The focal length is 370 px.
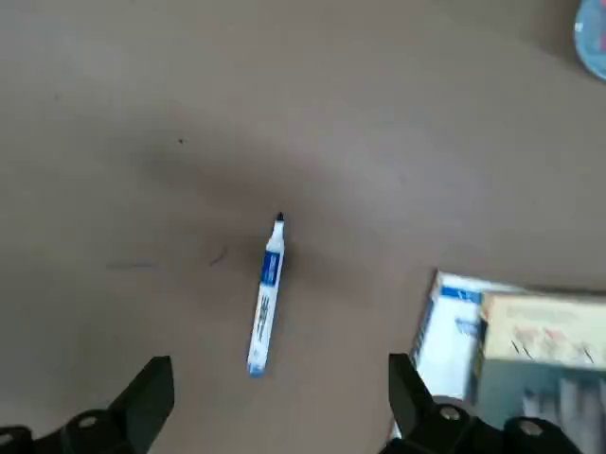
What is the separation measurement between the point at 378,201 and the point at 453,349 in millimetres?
134

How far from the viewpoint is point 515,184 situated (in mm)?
286

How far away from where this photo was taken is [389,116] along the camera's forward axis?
0.28 meters

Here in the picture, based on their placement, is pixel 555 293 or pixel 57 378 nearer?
pixel 555 293

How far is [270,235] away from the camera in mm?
298

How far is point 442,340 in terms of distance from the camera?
295mm

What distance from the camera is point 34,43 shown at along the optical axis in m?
0.28

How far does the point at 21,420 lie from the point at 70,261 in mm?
156

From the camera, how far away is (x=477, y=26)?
27.2 cm

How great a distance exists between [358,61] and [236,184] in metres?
0.13

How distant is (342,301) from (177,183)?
0.17m

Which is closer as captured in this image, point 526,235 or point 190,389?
point 526,235

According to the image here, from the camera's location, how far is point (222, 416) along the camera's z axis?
320 mm

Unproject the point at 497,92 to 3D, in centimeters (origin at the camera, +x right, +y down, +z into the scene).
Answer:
(14.8, -10.4, 27.8)

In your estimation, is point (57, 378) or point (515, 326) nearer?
point (515, 326)

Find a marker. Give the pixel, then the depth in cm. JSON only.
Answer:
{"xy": [267, 301], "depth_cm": 29.5}

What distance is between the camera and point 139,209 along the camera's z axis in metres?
0.30

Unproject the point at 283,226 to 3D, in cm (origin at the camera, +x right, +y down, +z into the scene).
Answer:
(-1.7, -0.2, 29.7)
